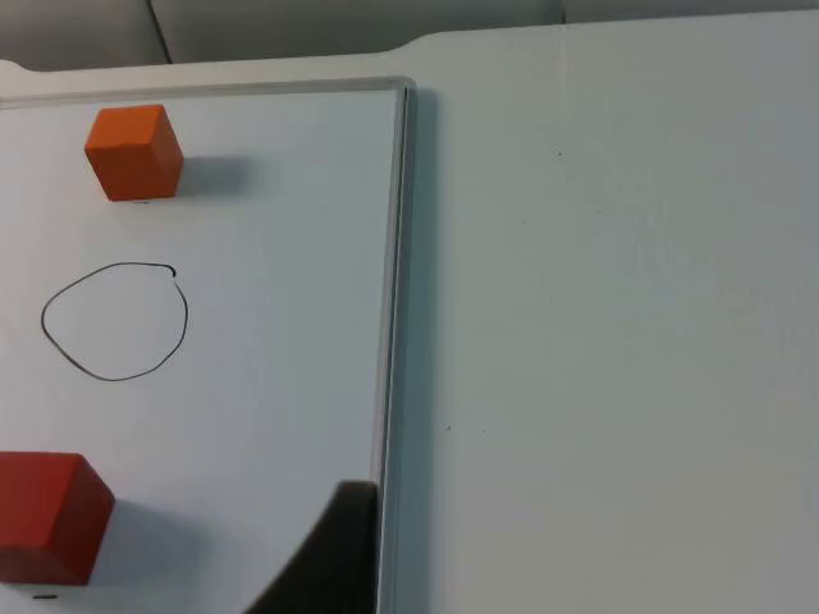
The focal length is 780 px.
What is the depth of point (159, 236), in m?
0.561
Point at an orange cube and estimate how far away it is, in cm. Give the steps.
Position in the image: (132, 152)
Edges: (86, 157), (181, 149)
Size in the image = √((181 − 86)² + (157 − 149)²) = 95 px
Physical size ≈ 6.9 cm
Depth = focal length × physical size / size in the image = 780 × 6.9 / 95 = 56.7 cm
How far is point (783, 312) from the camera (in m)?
0.476
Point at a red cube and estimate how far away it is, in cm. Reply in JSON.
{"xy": [45, 516], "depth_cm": 36.2}
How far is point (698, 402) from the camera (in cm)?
44.0
